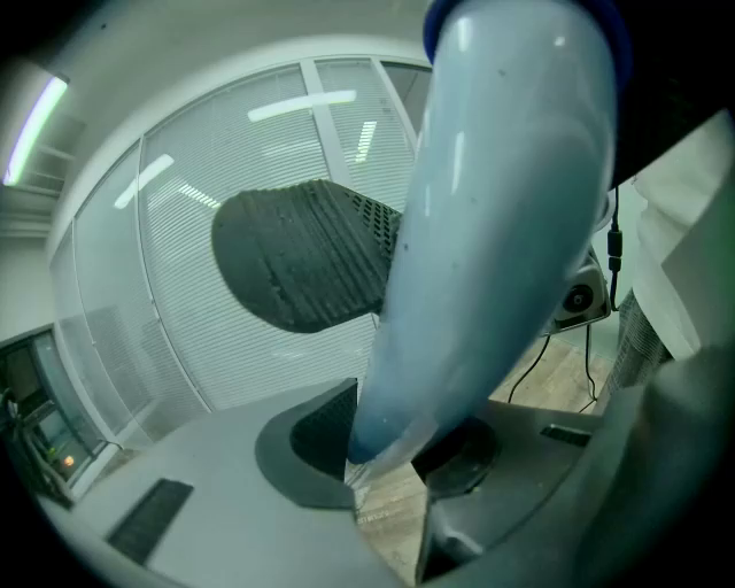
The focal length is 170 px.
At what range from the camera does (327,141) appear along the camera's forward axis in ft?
2.334

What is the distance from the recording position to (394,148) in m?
0.798

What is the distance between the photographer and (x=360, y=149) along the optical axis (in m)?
0.761

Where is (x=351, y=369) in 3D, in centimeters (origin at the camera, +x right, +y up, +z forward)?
(-11.2, -42.7, 94.0)

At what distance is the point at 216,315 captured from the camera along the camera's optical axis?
0.736m

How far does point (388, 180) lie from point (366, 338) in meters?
0.861

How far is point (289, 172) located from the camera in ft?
2.341

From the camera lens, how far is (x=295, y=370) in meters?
0.871

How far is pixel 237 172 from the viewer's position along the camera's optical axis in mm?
646

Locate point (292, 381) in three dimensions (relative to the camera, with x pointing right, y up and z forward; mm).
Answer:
(-451, -498, 875)

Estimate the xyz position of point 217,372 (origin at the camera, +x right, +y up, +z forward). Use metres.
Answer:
(-0.904, -0.460, 0.768)

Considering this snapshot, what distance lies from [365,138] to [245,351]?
4.383 feet

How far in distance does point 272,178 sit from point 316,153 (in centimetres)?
25.5

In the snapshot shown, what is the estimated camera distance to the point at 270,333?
81.5cm

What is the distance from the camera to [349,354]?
924mm
